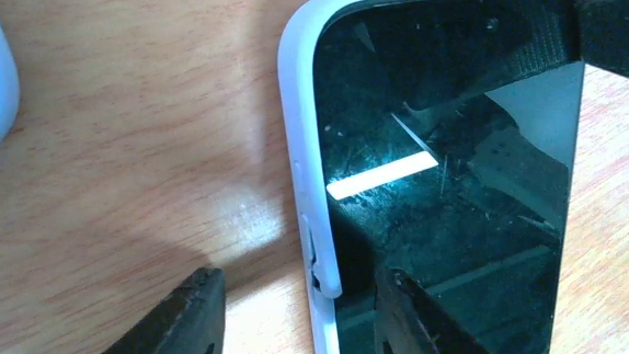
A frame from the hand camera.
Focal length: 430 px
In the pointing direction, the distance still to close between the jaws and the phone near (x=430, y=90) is 16 mm.
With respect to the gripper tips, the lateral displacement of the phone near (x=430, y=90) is 27 mm right.
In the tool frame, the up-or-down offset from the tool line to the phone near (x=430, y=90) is 42 mm up.
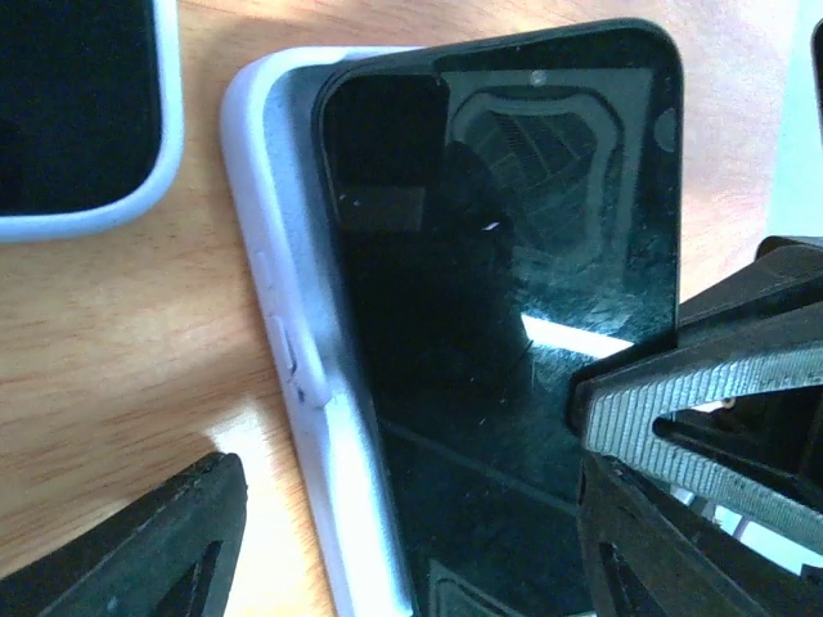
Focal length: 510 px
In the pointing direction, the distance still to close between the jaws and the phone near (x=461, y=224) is 22 mm.
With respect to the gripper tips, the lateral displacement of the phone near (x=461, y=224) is 9 mm right.
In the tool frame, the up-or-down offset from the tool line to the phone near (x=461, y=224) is 44 mm up.
